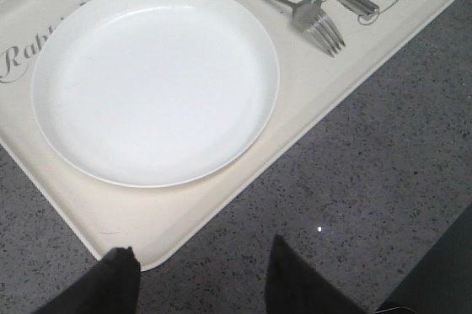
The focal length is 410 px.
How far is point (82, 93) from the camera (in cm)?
32.7
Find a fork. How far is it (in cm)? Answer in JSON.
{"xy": [309, 18], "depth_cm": 32.9}
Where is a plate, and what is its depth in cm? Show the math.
Pixel: (154, 92)
Edges: (31, 93), (276, 93)
Size in the image = 276 - 31 = 245 px
Actual size ≈ 18.1 cm
Distance from the camera = focal length * actual size / size in the image = 410 * 18.1 / 245 = 30.3 cm
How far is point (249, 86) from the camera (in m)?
0.319
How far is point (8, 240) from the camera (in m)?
0.286
